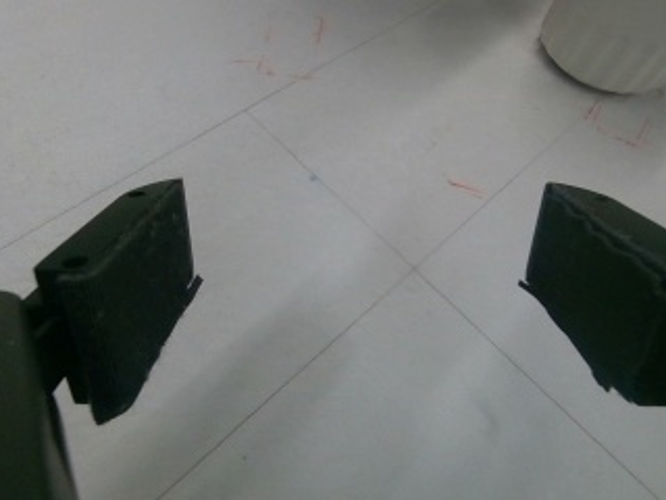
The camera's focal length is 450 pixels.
A straight line from the spot at (440, 398) to the cup at pixel (619, 42) would be 15.7 cm long.
In terms of distance to the camera, between the spot at (209, 240) and the cup at pixel (619, 42) the larger belongs to the cup at pixel (619, 42).
Taking depth into account, the spot at (250, 469) and the spot at (542, 321) are 10.3 cm apart.
Of the spot at (250, 469) and the spot at (388, 159), the one farther from the camera is the spot at (388, 159).
The camera sees the spot at (250, 405) at a depth of 12.9 cm.
